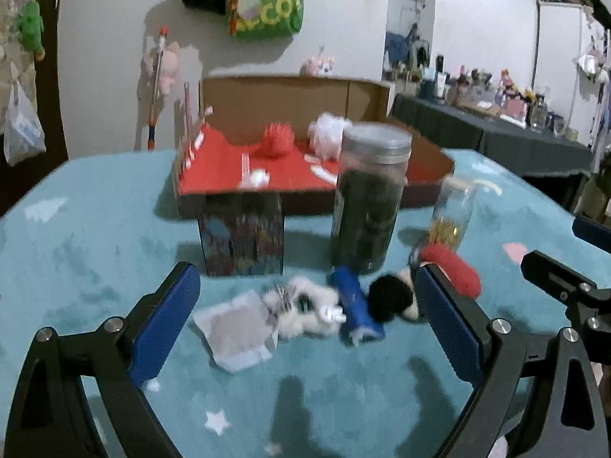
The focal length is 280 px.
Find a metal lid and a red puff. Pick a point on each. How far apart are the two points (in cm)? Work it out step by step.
Metal lid: at (387, 144), depth ≈ 19.4 cm
Red puff: at (466, 280), depth ≈ 20.6 cm
Gap across the image ≈ 13.7 cm
Depth gap = 20.6 - 19.4 = 1.2 cm
Distance = √(gap across the image² + depth gap²) = √(13.7² + 1.2²) = 13.8 cm
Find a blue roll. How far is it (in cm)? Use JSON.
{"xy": [359, 325], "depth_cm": 17.7}
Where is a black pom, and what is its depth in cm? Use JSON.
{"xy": [390, 294], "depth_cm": 18.7}
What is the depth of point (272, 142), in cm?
45.7
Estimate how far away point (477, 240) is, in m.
0.30
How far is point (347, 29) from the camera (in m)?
1.20
